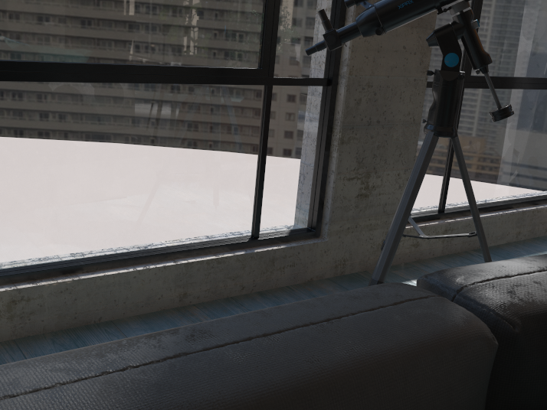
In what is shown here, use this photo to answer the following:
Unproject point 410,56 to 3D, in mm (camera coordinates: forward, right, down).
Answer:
(2787, 561, -612)

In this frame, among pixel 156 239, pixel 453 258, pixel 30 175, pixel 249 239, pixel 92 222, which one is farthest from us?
pixel 453 258

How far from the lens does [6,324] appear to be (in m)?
2.09

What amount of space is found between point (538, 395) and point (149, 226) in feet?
5.31

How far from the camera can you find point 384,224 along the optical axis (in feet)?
9.77

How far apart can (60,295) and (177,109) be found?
28.5 inches

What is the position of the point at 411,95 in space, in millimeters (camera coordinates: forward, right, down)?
(2854, 580, -462)

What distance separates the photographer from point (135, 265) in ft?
7.71

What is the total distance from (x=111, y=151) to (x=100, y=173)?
8cm

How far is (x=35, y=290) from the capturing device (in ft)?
6.94

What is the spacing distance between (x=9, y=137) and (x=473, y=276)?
1.48m

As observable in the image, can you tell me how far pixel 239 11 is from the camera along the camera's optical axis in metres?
2.34

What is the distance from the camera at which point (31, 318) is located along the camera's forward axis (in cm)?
213

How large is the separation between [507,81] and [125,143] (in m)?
1.99

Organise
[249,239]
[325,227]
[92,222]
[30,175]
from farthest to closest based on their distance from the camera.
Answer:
1. [325,227]
2. [249,239]
3. [92,222]
4. [30,175]

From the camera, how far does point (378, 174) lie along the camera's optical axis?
2868mm

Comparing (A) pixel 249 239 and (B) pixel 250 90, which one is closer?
(B) pixel 250 90

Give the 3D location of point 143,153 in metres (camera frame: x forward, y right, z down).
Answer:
(2.28, -0.44, -0.17)

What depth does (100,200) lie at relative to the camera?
2239 millimetres

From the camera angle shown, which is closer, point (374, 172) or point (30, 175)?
point (30, 175)

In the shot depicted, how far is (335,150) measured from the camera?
271 centimetres

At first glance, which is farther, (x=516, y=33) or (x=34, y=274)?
(x=516, y=33)

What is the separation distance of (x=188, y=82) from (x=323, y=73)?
1.97 ft
